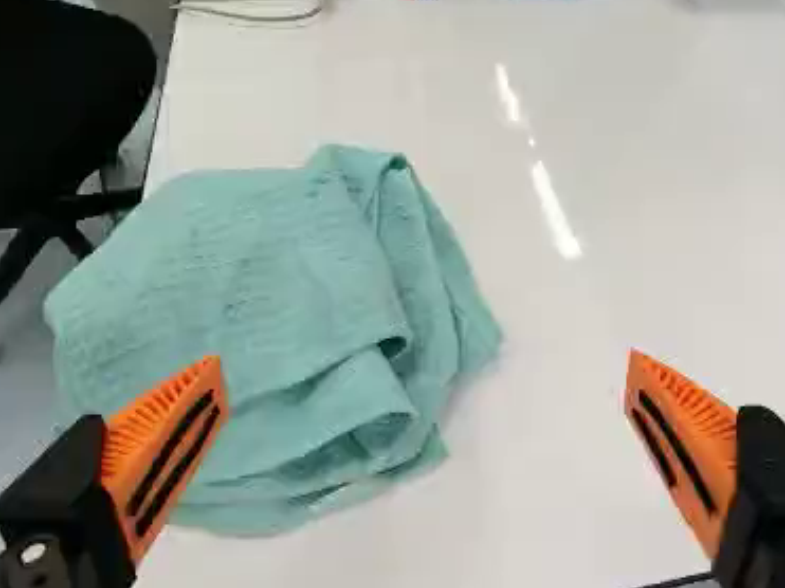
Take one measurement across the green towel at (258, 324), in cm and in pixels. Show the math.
True span ≈ 19.5 cm
Edges: (189, 175), (342, 504)
Span in the image = sqrt((342 - 189)^2 + (504 - 175)^2) = 363 px
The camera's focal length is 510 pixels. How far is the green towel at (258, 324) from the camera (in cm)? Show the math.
Distance from the camera = focal length * true span / span in the image = 510 * 19.5 / 363 = 27.4 cm
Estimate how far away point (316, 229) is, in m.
0.28
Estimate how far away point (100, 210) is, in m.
1.19
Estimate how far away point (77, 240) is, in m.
1.14
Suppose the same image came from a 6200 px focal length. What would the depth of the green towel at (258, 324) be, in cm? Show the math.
Distance from the camera = focal length * true span / span in the image = 6200 * 19.5 / 363 = 333.1 cm
